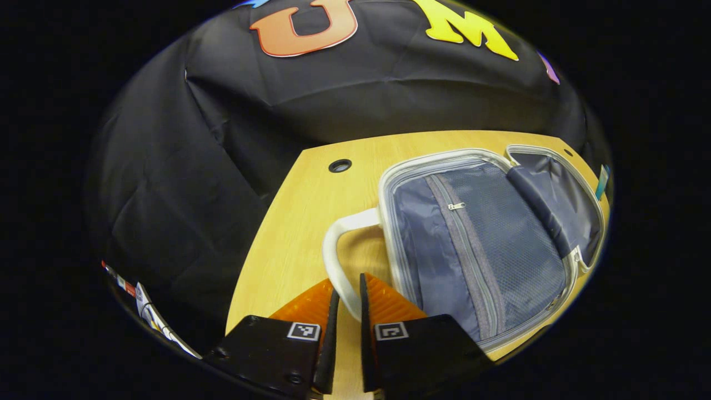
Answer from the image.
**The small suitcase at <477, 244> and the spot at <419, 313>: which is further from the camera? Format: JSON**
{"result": "small suitcase at <477, 244>"}

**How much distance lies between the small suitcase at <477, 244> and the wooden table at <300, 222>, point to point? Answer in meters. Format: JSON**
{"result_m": 0.245}

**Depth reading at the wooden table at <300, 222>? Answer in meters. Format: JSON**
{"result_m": 0.263}

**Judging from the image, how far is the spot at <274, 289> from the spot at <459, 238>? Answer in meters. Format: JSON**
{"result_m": 0.226}

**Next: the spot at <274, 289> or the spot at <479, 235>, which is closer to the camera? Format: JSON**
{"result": "spot at <479, 235>"}

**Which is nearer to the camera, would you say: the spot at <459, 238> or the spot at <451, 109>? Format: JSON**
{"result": "spot at <459, 238>"}

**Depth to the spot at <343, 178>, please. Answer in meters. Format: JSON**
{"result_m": 0.336}

